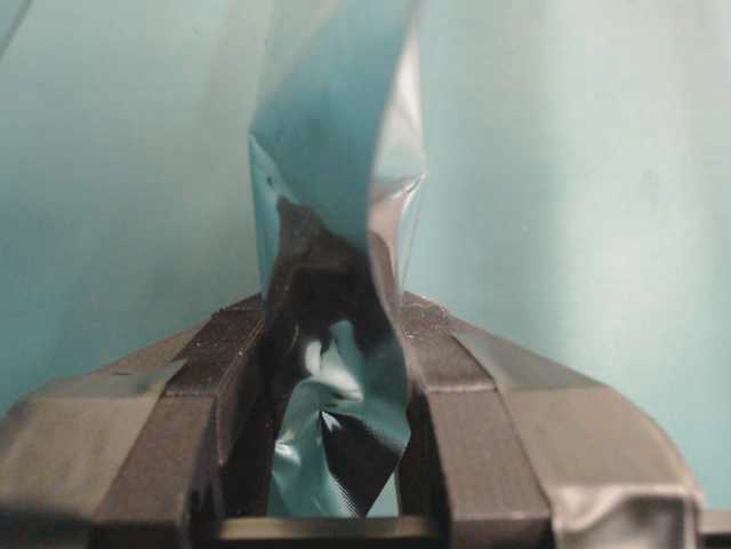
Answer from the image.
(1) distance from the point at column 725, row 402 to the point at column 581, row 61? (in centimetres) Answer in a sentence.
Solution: The distance from the point at column 725, row 402 to the point at column 581, row 61 is 10 cm.
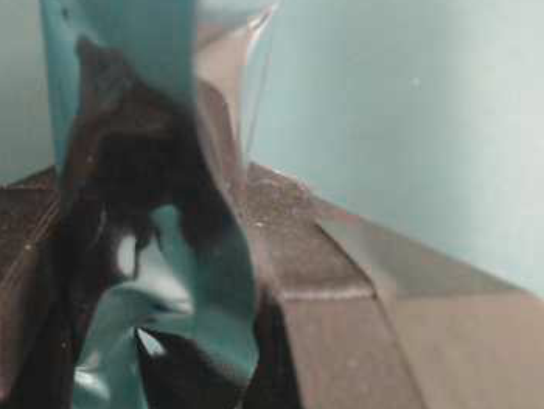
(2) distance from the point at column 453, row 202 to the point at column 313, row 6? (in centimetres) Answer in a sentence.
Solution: The distance from the point at column 453, row 202 to the point at column 313, row 6 is 5 cm.
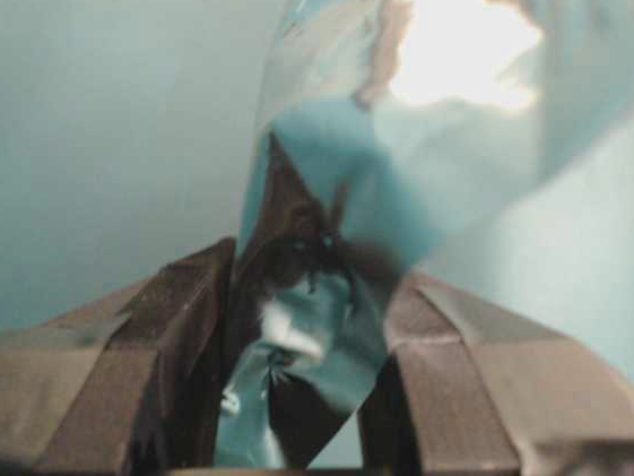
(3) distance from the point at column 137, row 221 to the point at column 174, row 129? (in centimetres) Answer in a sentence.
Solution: The distance from the point at column 137, row 221 to the point at column 174, row 129 is 3 cm.
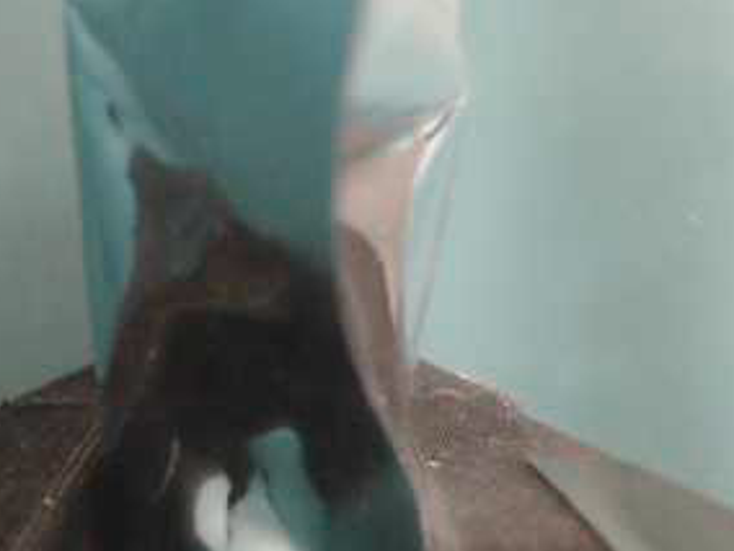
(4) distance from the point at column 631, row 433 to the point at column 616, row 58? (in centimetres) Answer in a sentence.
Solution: The distance from the point at column 631, row 433 to the point at column 616, row 58 is 5 cm.
